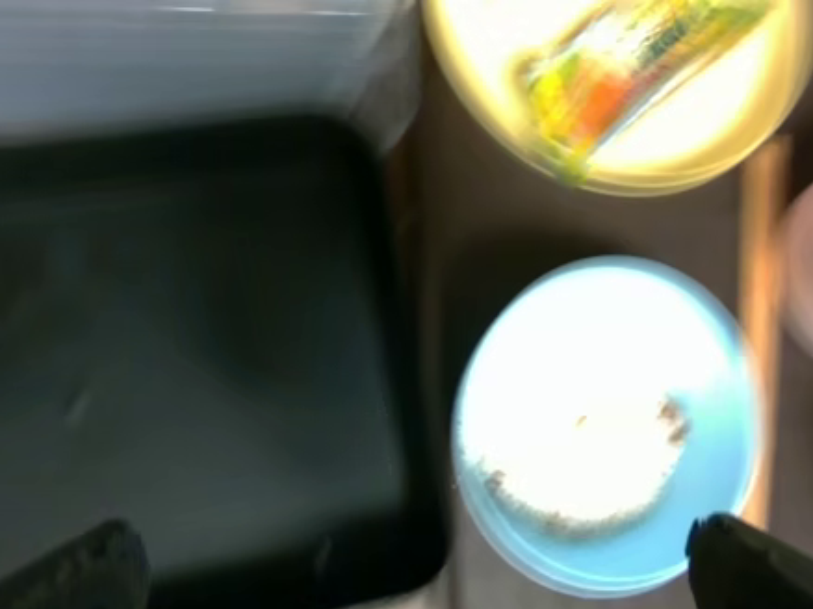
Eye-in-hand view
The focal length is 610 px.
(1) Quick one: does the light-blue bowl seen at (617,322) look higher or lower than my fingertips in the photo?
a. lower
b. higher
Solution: b
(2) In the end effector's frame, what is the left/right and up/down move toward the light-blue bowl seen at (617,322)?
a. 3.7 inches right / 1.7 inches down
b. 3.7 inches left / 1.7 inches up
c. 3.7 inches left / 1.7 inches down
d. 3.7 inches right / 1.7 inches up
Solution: a
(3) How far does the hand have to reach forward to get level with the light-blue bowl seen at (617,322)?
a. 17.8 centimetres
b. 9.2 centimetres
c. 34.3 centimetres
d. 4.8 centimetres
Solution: a
